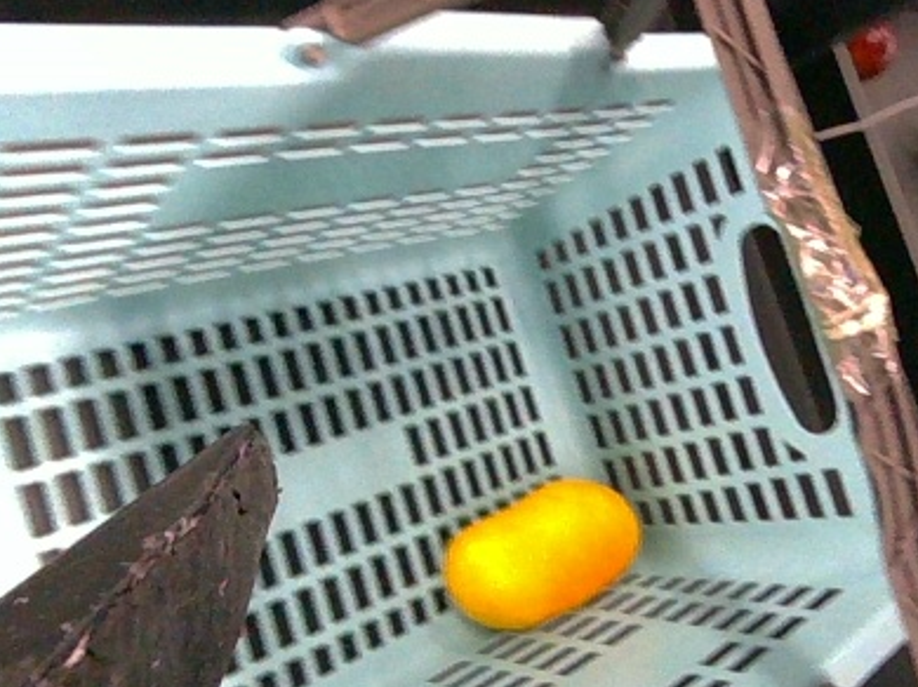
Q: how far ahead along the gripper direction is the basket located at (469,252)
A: 40.1cm
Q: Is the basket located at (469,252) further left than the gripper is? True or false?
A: true
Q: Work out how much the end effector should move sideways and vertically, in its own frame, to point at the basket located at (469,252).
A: left 7.1cm and down 19.0cm
